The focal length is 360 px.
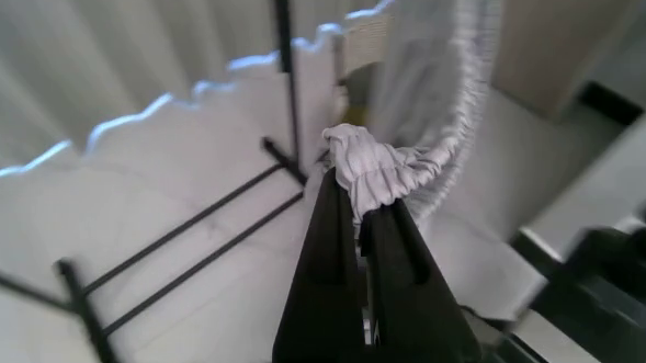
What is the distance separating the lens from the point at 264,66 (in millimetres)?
1533

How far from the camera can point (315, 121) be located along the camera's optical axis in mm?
1356

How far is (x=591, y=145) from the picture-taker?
1294 mm

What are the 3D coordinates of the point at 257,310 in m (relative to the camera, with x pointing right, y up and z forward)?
(-0.177, -0.351, 0.957)

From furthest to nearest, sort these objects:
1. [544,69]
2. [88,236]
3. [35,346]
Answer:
[544,69] > [88,236] > [35,346]

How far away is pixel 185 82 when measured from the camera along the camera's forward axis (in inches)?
52.30

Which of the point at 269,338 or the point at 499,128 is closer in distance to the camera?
the point at 269,338

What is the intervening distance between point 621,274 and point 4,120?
156.3cm

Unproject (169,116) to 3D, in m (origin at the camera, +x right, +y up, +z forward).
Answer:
(-0.592, 0.250, 1.368)

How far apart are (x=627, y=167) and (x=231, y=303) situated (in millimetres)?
973

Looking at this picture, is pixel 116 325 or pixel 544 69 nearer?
pixel 116 325

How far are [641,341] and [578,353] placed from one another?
91mm

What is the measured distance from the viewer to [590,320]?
0.49 m

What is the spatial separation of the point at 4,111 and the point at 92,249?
0.51 m

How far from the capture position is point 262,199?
3.782ft

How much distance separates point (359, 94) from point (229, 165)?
0.50 m

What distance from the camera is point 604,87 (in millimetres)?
1338

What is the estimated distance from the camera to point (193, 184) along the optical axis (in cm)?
118.9

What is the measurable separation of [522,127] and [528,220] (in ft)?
1.36

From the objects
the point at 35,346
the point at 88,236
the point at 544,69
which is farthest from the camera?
the point at 544,69

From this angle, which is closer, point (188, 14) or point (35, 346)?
point (35, 346)

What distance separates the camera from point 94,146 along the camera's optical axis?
1275 mm

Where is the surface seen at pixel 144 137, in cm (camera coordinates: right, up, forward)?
(-65.9, 16.2, 130.4)
